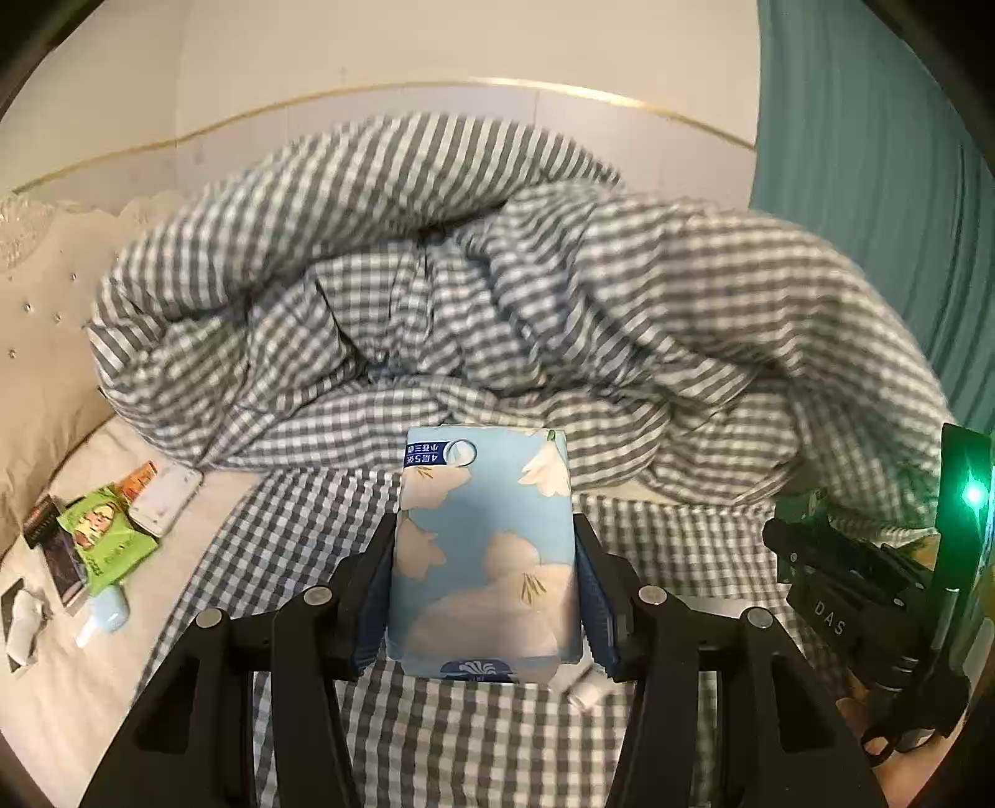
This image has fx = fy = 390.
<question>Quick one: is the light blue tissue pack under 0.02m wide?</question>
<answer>No.</answer>
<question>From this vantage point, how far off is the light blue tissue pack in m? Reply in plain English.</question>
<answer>It's 0.096m away.</answer>
